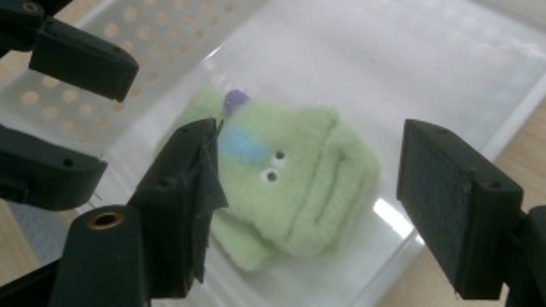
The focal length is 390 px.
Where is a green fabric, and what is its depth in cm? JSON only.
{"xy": [298, 168], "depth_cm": 18.7}
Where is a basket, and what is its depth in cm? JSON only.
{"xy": [391, 11], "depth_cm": 27.4}
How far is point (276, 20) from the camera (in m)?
0.30
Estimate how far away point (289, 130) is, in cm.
19.3
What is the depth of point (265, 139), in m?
0.20
